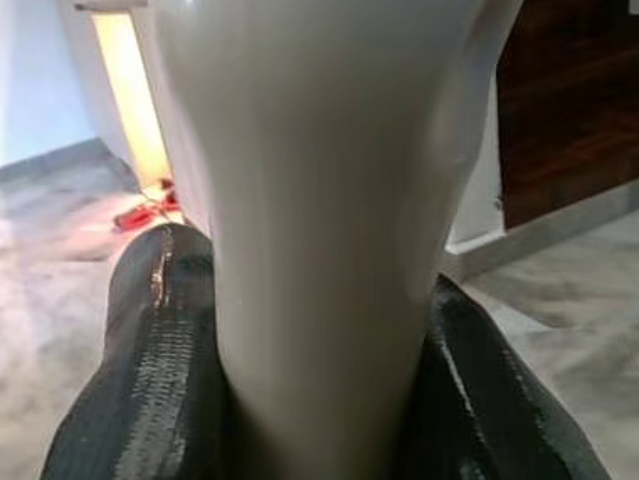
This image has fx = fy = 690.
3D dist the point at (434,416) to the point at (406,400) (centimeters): 0.4
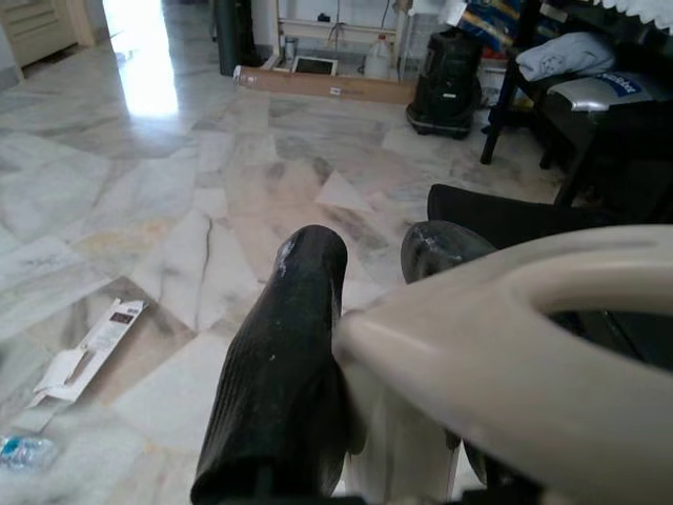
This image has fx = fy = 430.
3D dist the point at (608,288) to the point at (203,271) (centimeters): 117.4
